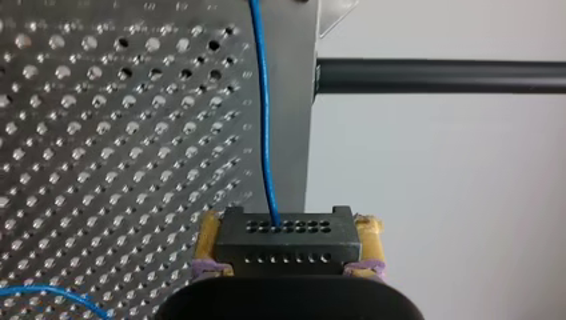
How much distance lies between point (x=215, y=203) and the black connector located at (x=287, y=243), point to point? 22.6cm
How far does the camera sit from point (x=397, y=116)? 36.2cm
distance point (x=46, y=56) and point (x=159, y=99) 7.5cm
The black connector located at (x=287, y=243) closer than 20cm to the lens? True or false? True
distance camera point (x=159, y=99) 29.1cm
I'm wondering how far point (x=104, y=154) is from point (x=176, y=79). 8.1cm
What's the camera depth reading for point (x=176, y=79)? 28.3cm
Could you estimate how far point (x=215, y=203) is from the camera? 33.2cm
